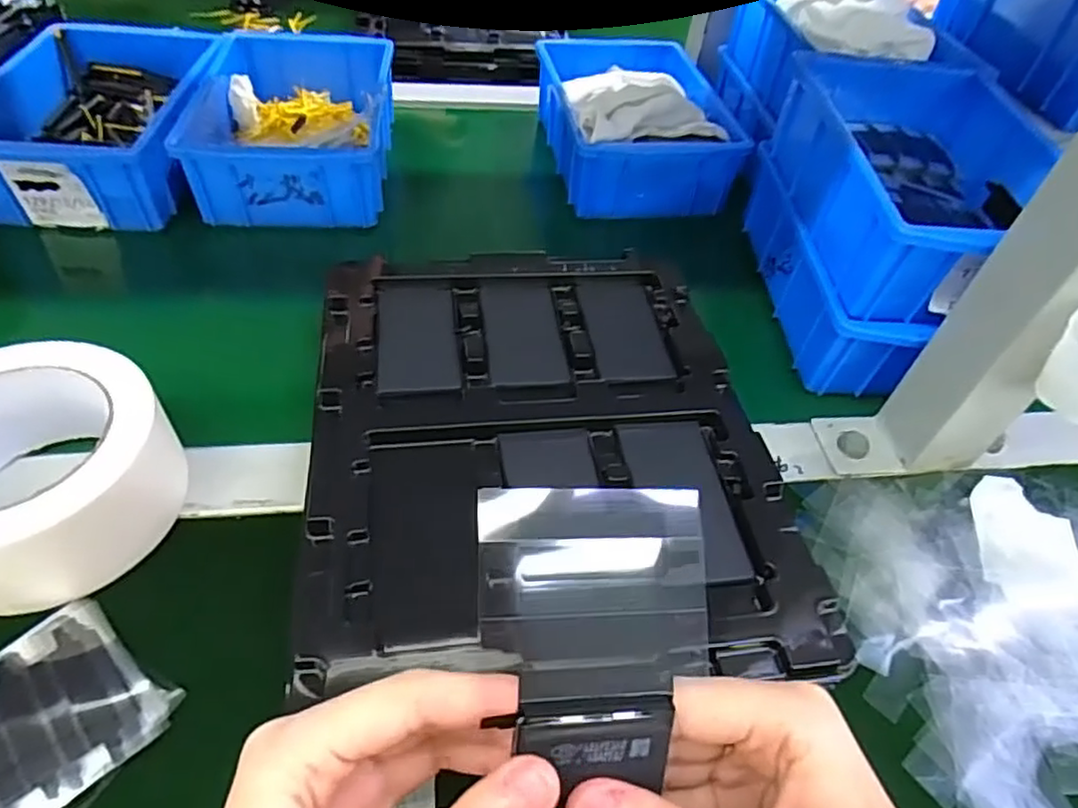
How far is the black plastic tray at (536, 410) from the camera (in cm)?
34.8
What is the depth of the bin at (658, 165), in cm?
56.3
